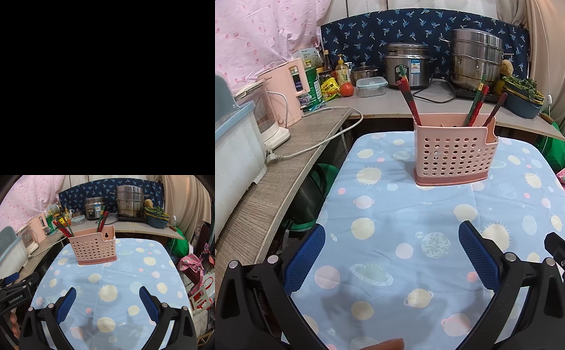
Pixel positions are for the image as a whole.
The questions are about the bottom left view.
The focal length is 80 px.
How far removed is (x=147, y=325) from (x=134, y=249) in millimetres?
364

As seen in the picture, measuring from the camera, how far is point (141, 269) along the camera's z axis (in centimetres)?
32.5

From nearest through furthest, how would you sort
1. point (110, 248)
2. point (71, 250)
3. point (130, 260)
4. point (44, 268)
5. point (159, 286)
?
point (159, 286), point (110, 248), point (130, 260), point (71, 250), point (44, 268)

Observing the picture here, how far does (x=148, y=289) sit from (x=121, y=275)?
4.66 inches

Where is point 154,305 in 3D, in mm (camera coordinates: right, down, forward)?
(46, 41, 68)

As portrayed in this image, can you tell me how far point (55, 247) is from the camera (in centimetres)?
61.2

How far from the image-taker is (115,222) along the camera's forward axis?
2.232 feet

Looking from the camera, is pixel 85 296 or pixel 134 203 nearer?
pixel 85 296

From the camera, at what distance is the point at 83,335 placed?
17.2 cm

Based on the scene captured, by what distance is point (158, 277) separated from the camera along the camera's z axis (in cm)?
28.6

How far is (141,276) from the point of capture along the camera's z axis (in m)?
0.299

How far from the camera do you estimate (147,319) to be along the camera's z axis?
189 mm

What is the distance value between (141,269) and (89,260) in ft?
0.746

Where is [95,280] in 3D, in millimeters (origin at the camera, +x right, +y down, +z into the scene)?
(-49, 56, 311)

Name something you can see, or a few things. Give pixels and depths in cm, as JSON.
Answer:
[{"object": "chopsticks", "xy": [63, 229], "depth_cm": 25.5}]

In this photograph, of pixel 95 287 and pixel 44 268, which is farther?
pixel 44 268

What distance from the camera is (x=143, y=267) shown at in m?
0.329

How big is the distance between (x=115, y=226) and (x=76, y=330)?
66.8 cm
